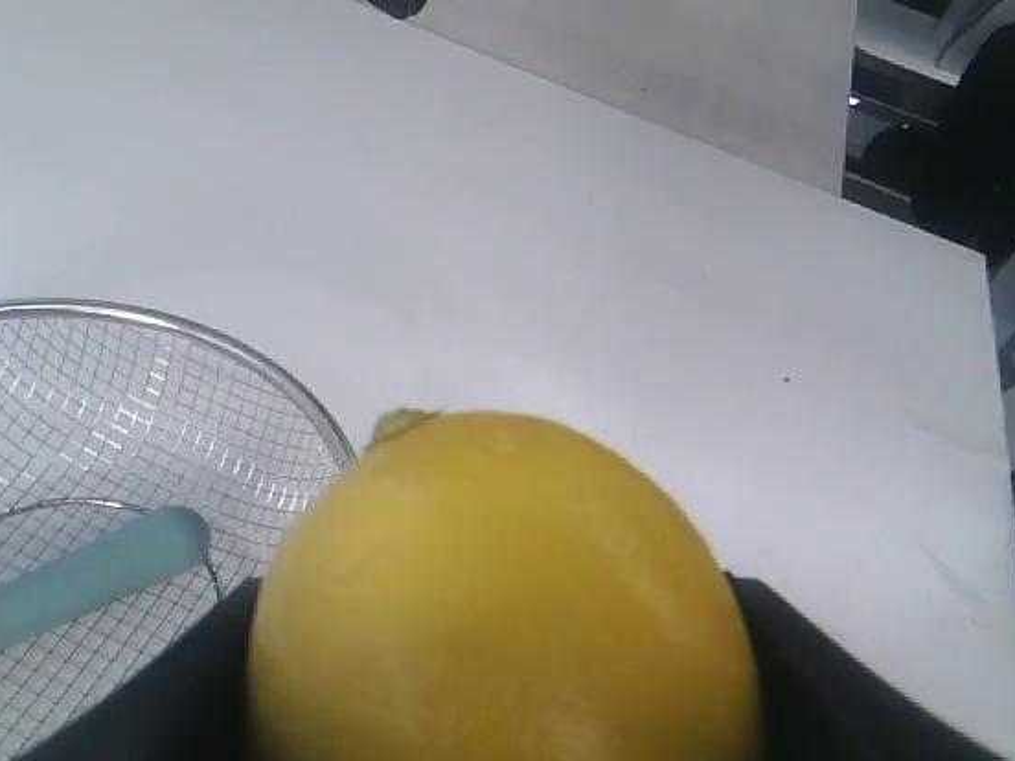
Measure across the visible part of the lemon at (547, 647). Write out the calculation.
Real size ≈ 5.3 cm
Opposite edges: (250, 647), (749, 647)
Size in pixels = 749 - 250 = 499 px
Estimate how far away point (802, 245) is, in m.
0.556
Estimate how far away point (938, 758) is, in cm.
7.6
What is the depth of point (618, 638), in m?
0.085
